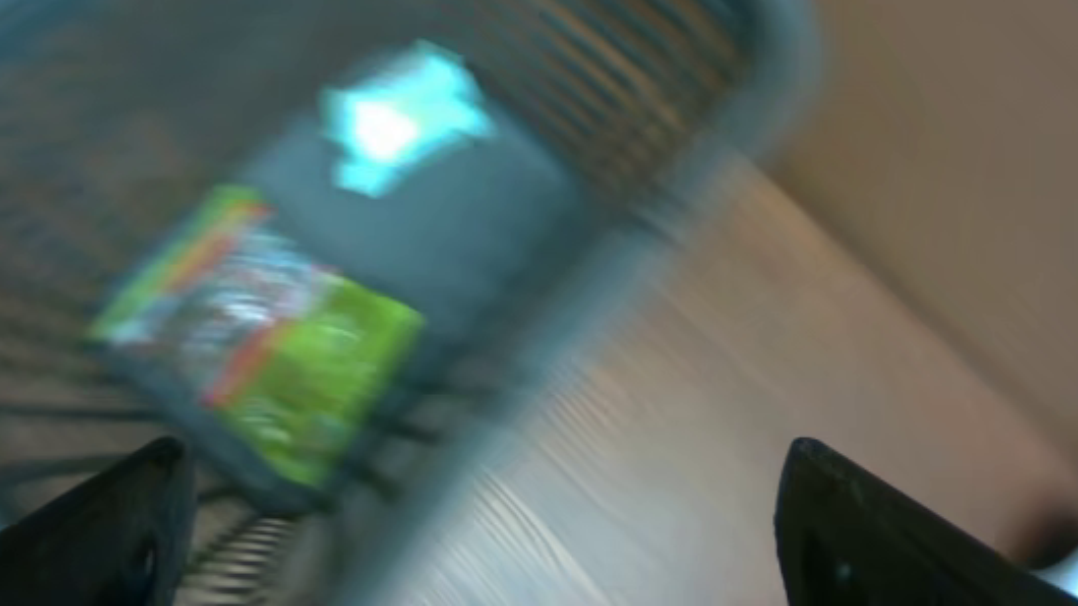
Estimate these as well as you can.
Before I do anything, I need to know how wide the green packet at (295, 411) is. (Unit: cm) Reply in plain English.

Edge to edge, the green packet at (295, 411) spans 8.4 centimetres.

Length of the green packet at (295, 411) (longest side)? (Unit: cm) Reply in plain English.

The maximum extent of the green packet at (295, 411) is roughly 13.8 centimetres.

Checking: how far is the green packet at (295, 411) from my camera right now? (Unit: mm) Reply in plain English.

Measured from the camera, the green packet at (295, 411) is 465 millimetres away.

